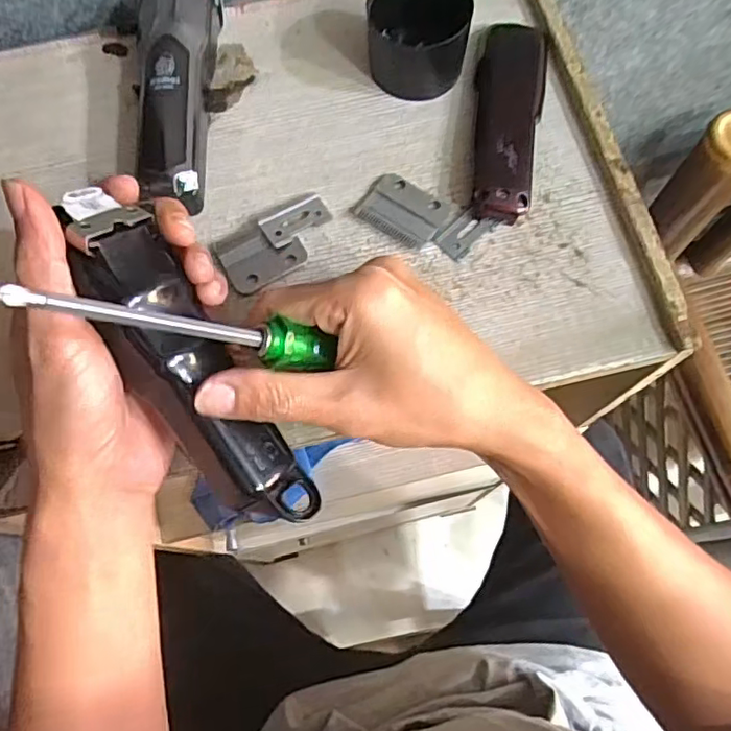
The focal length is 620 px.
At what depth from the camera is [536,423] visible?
28.3cm

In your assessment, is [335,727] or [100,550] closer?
[100,550]

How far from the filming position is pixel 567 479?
0.285 metres

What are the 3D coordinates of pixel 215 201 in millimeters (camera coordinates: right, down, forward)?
(-90, -98, 371)

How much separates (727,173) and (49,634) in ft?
2.394

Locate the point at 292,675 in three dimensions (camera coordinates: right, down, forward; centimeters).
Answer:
(-6.7, 28.6, 57.2)

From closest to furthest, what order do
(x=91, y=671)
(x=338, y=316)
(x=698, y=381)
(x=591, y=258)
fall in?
(x=338, y=316) → (x=91, y=671) → (x=591, y=258) → (x=698, y=381)

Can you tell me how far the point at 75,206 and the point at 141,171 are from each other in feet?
0.295

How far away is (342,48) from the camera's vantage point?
402mm

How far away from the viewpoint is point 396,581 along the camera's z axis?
3.727ft

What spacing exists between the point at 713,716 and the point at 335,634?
87.8 cm

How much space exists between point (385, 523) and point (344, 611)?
173 mm

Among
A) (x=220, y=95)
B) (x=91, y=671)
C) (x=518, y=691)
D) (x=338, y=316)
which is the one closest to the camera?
(x=338, y=316)

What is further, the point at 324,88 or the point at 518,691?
the point at 518,691

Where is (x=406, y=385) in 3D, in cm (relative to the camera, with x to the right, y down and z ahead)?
(1.8, 0.9, 26.8)

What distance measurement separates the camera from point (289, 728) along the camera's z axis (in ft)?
1.763

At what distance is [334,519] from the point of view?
0.822 m

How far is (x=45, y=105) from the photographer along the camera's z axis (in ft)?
1.297

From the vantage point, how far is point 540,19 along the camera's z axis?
0.397 meters

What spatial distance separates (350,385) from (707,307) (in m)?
0.865

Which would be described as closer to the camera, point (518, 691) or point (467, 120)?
point (467, 120)

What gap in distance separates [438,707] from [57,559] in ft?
1.201

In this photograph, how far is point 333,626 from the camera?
3.676ft
